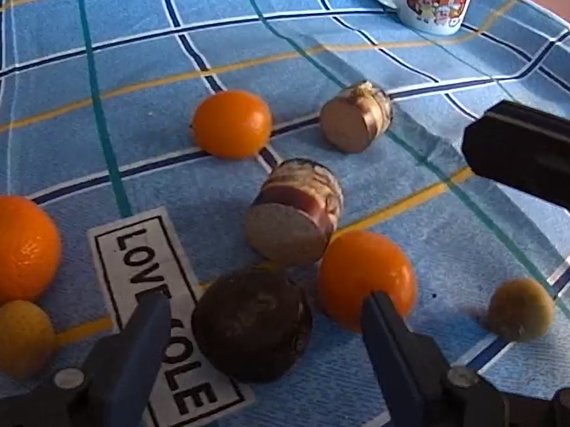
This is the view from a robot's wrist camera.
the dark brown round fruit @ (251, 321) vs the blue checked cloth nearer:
the dark brown round fruit
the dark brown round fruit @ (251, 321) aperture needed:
37mm
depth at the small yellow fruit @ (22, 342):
109mm
